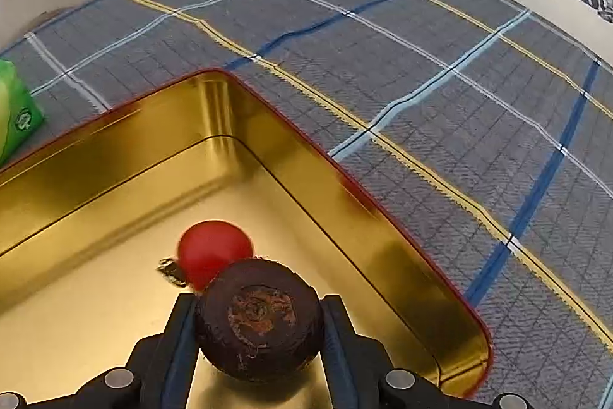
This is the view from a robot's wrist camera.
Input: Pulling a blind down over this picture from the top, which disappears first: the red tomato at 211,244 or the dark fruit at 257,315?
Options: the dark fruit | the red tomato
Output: the red tomato
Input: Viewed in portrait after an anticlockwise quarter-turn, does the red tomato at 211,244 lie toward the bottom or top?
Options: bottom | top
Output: bottom
